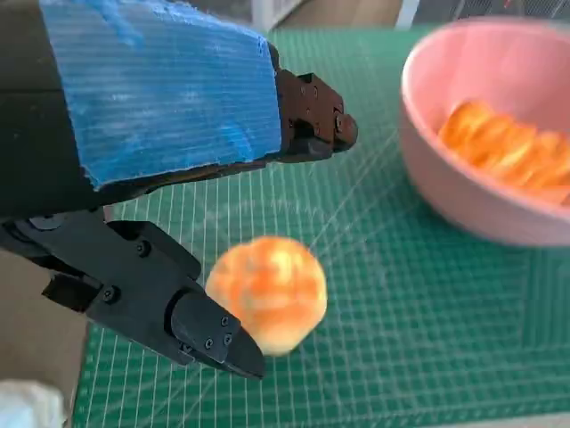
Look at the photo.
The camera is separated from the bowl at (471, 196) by 8.2 in.
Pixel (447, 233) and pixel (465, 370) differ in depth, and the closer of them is pixel (465, 370).
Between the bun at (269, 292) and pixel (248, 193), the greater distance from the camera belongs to pixel (248, 193).
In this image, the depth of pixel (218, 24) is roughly 2.6 in.
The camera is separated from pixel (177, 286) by 3.6 in.
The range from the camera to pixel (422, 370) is 9.1 in.
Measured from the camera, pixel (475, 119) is 10.7 in away.
